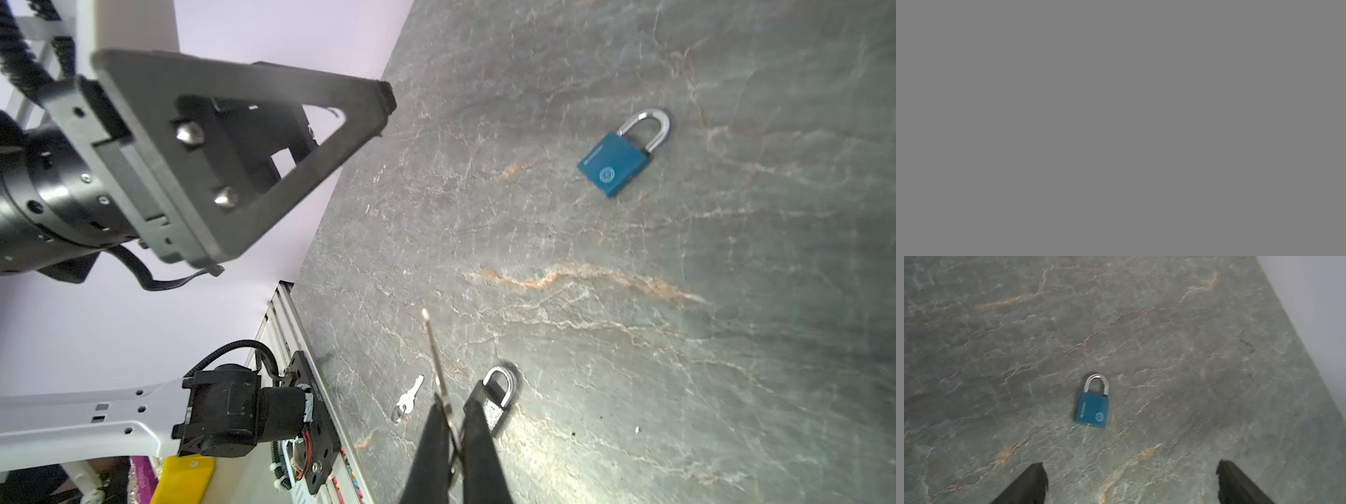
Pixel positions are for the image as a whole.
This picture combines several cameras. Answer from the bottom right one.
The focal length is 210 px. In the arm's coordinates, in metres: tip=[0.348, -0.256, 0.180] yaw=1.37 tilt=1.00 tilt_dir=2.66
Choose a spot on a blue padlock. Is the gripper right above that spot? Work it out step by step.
Blue padlock: pixel (1093, 407)
Going straight down, the gripper lands at: (1067, 474)
Gap right in the image ≈ 0.020 m
Gap up in the image ≈ 0.068 m
Image right, in the arm's axes = (cos(yaw), sin(yaw)) = (cos(1.37), sin(1.37)) = (0.199, 0.980)
Image up, in the arm's axes = (-sin(yaw), cos(yaw)) = (-0.980, 0.199)
Move = gap right · image right + gap up · image up = 0.020 · (0.199, 0.980) + 0.068 · (-0.980, 0.199) = (-0.063, 0.033) m
Target = tip + move = (0.348, -0.256) + (-0.063, 0.033) = (0.285, -0.223) m
Distance to move = √((-0.063)² + 0.033²) = 0.071 m
Lined up (within 0.02 m)? 0.071 ≥ 0.02, so no
